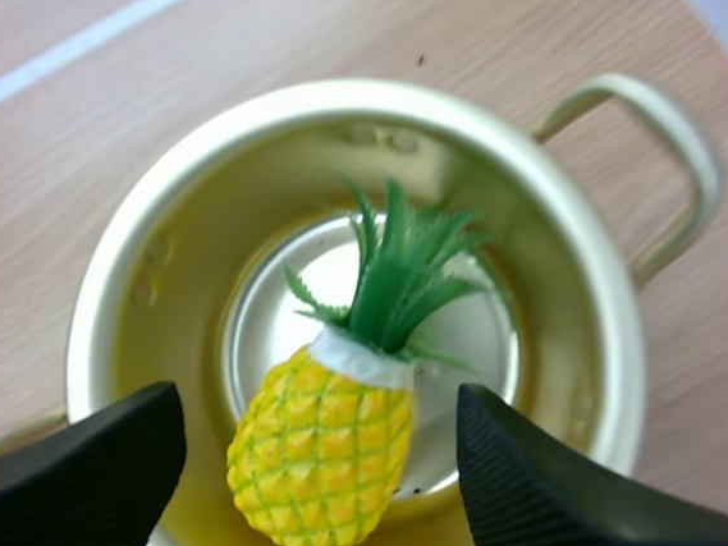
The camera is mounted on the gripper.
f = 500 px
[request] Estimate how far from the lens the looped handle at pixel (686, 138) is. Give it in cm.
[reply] 20.7 cm.
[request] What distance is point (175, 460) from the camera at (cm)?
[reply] 11.1 cm.
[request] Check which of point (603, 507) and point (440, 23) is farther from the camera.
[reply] Point (440, 23).
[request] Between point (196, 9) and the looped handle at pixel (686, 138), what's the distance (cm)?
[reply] 24.4 cm.
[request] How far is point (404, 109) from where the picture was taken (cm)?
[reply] 15.1 cm.
